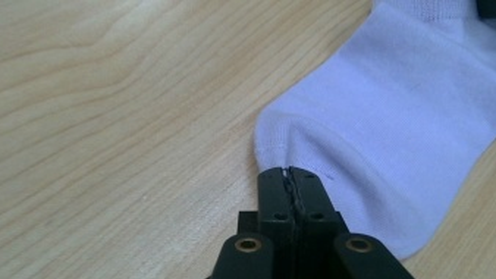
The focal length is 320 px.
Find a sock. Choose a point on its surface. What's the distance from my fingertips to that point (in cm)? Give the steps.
Where the fingertips would meet: at (279, 197), depth ≈ 11.4 cm
Sock: at (388, 122), depth ≈ 13.2 cm
Ahead = object depth - fingertip depth = 13.2 - 11.4 = 1.8 cm
Right of the fingertips ≈ 4.7 cm
Down from the fingertips ≈ -3.0 cm
Straight-line distance = sqrt(ahead^2 + right^2 + down^2) = sqrt(1.8^2 + 4.7^2 + (-3.0)^2) = 5.9 cm
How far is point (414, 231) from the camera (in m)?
0.105
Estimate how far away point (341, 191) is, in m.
0.109
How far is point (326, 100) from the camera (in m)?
0.133
